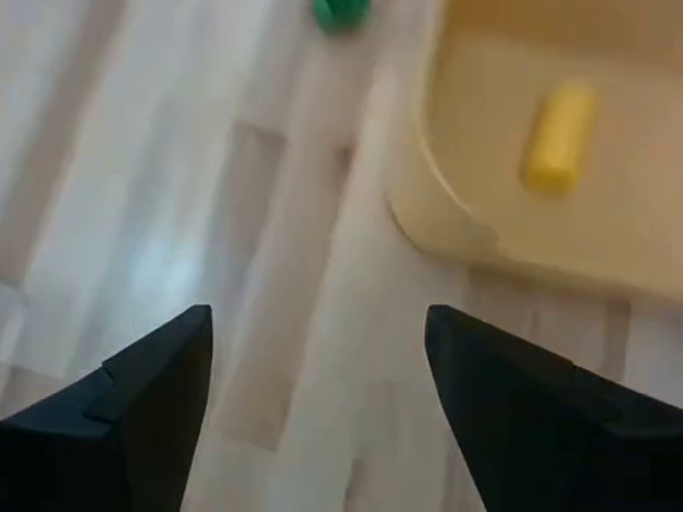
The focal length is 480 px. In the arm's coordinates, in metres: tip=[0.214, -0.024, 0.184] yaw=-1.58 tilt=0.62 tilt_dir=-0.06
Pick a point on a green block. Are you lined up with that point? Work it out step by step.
Green block: pixel (336, 12)
Spot straight below the gripper: (280, 363)
Error right in the picture ≈ 0.036 m
Error up in the picture ≈ 0.215 m
Picture right, in the arm's axes = (cos(yaw), sin(yaw)) = (cos(-1.58), sin(-1.58)) = (-0.009, -1.000)
Picture up, in the arm's axes = (-sin(yaw), cos(yaw)) = (1.000, -0.009)
Move = error right · picture right + error up · picture up = 0.036 · (-0.009, -1.000) + 0.215 · (1.000, -0.009) = (0.215, -0.038) m
New position = tip + move = (0.214, -0.024) + (0.215, -0.038) = (0.429, -0.062) m
Distance to move = √(0.215² + (-0.038)²) = 0.218 m
Lined up (within 0.02 m)? 0.218 ≥ 0.02, so no
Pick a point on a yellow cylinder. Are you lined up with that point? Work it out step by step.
Yellow cylinder: pixel (570, 106)
Spot straight below the gripper: (280, 363)
Error right in the picture ≈ 0.179 m
Error up in the picture ≈ 0.152 m
Picture right, in the arm's axes = (cos(yaw), sin(yaw)) = (cos(-1.58), sin(-1.58)) = (-0.009, -1.000)
Picture up, in the arm's axes = (-sin(yaw), cos(yaw)) = (1.000, -0.009)
Move = error right · picture right + error up · picture up = 0.179 · (-0.009, -1.000) + 0.152 · (1.000, -0.009) = (0.150, -0.180) m
New position = tip + move = (0.214, -0.024) + (0.150, -0.180) = (0.364, -0.204) m
Distance to move = √(0.150² + (-0.180)²) = 0.234 m
Lined up (within 0.02 m)? 0.234 ≥ 0.02, so no
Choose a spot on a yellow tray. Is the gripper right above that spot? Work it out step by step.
Yellow tray: pixel (636, 34)
Spot straight below the gripper: (280, 363)
Error right in the picture ≈ 0.216 m
Error up in the picture ≈ 0.192 m
Picture right, in the arm's axes = (cos(yaw), sin(yaw)) = (cos(-1.58), sin(-1.58)) = (-0.009, -1.000)
Picture up, in the arm's axes = (-sin(yaw), cos(yaw)) = (1.000, -0.009)
Move = error right · picture right + error up · picture up = 0.216 · (-0.009, -1.000) + 0.192 · (1.000, -0.009) = (0.190, -0.218) m
New position = tip + move = (0.214, -0.024) + (0.190, -0.218) = (0.404, -0.242) m
Distance to move = √(0.190² + (-0.218)²) = 0.289 m
Lined up (within 0.02 m)? 0.289 ≥ 0.02, so no
